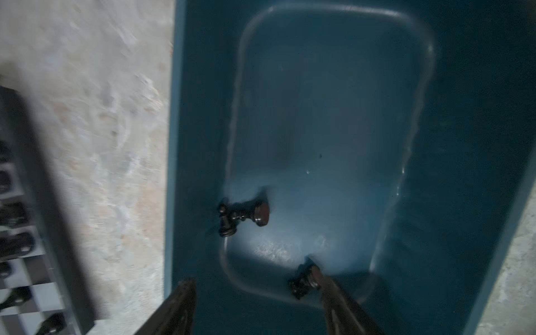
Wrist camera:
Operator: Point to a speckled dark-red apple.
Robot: not in this picture
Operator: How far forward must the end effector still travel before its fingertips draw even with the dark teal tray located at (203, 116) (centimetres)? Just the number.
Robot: 5.6
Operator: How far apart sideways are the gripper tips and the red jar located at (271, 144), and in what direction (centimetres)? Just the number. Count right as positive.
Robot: can't see any red jar
